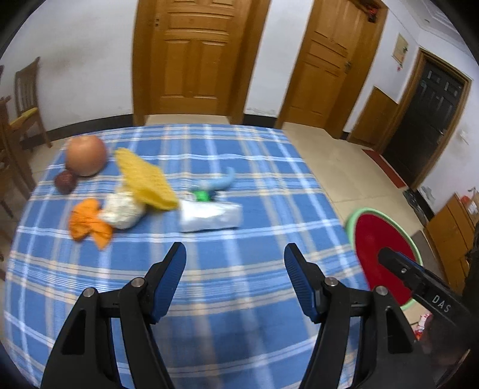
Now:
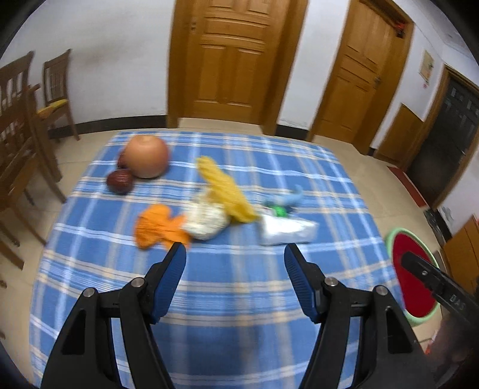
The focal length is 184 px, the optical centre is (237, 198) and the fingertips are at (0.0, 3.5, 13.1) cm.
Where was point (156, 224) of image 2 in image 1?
[85, 217]
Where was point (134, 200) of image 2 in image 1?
[75, 198]
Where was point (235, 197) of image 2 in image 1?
[141, 184]
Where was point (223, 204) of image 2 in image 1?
[131, 192]
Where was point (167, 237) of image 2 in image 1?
[94, 228]
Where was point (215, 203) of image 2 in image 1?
[126, 191]
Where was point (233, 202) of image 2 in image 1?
[138, 188]
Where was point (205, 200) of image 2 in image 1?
[120, 190]
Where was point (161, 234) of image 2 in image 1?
[89, 225]
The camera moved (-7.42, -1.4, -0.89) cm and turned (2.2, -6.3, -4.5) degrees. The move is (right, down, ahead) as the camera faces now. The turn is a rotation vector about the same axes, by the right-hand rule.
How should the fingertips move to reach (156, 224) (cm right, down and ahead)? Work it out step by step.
Match in image 1: (85, 217)
Lens distortion: too large to triangulate
Estimated depth ≈ 19.2 cm
Right of the camera ≈ -9.1 cm
Down from the camera ≈ 2.9 cm
Offset = (right, down, depth) - fingertips = (-9.1, 2.9, 19.2) - (0.0, 3.5, 13.1) = (-9.1, -0.6, 6.1) cm
Between the fingers? no
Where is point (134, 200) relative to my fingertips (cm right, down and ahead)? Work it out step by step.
Match in image 1: (75, 198)
Lens distortion: too large to triangulate
Estimated depth ≈ 23.2 cm
Right of the camera ≈ -14.5 cm
Down from the camera ≈ 0.4 cm
Offset = (right, down, depth) - fingertips = (-14.5, 0.4, 23.2) - (0.0, 3.5, 13.1) = (-14.5, -3.1, 10.1) cm
Between the fingers? no
